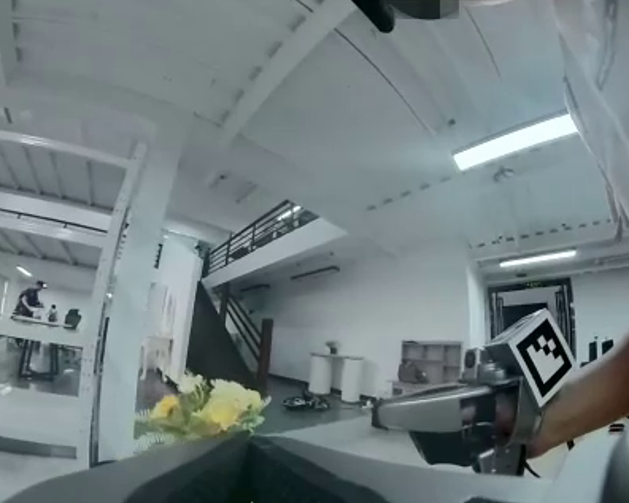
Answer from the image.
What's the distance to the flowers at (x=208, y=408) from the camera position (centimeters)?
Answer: Around 28.4 centimeters.
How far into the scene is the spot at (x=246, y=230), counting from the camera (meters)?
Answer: Around 6.240 meters.
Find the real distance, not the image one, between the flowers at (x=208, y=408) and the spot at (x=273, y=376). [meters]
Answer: Around 5.482 meters.
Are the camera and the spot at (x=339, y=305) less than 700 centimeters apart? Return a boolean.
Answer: True
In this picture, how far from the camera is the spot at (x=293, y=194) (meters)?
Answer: Around 2.535 meters.
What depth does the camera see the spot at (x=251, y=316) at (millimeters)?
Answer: Around 5851 millimeters.
